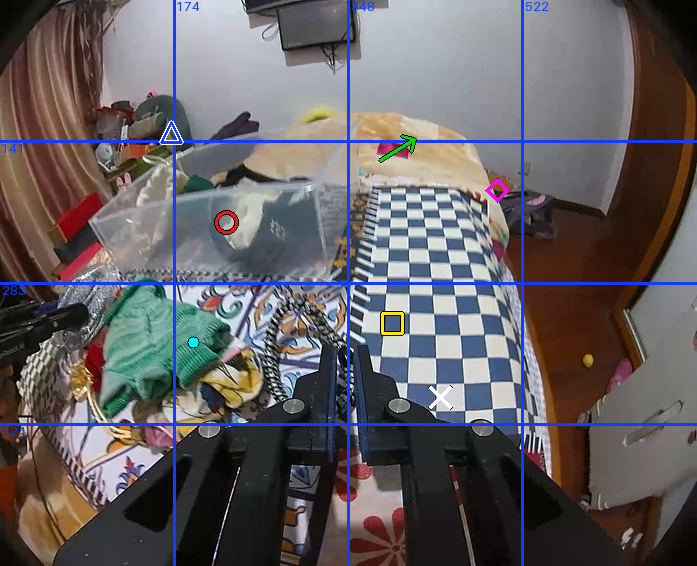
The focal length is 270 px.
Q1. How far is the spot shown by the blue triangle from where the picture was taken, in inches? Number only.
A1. 49.7

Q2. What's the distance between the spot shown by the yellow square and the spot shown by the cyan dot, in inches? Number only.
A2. 4.4

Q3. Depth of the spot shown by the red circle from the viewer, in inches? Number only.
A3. 6.3

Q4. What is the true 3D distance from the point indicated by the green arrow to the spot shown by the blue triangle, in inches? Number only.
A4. 60.8

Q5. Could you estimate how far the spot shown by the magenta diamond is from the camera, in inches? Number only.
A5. 46.2

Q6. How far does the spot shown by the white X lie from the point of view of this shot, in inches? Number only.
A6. 4.8

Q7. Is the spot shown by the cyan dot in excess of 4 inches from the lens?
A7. Yep

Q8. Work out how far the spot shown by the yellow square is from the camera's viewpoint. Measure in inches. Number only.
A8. 6.2

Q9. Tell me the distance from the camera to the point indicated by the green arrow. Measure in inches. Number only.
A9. 26.2

